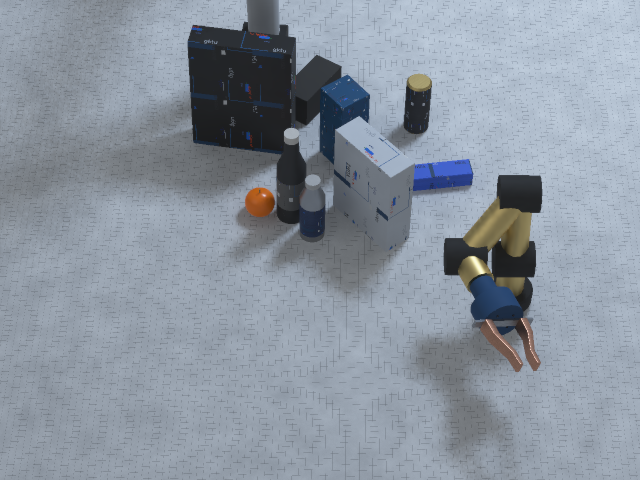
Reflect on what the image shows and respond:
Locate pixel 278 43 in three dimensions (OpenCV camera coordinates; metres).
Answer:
(-0.082, -0.390, 3.399)

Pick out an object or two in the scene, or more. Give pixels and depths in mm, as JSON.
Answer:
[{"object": "box", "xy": [312, 85], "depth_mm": 3632}, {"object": "can", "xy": [417, 103], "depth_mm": 3569}]

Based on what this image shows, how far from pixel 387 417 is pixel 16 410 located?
0.685 meters

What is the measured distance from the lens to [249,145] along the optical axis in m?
3.593

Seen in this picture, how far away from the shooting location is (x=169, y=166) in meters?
3.571

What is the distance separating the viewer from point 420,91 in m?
3.543

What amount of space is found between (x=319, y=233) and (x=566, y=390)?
0.591 m

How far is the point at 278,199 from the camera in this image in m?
3.436

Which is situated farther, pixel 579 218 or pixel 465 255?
pixel 579 218

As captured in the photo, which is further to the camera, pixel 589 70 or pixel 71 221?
pixel 589 70

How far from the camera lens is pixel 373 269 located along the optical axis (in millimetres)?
3394

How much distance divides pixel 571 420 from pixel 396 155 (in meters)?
0.604

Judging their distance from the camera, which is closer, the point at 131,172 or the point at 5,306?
the point at 5,306

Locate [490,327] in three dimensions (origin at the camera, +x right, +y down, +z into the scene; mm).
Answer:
(305, 156, 3057)

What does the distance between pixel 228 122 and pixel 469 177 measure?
0.512 metres

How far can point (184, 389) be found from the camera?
3.196 m

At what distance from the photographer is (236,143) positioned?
11.793 ft

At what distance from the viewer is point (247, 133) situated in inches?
140.41
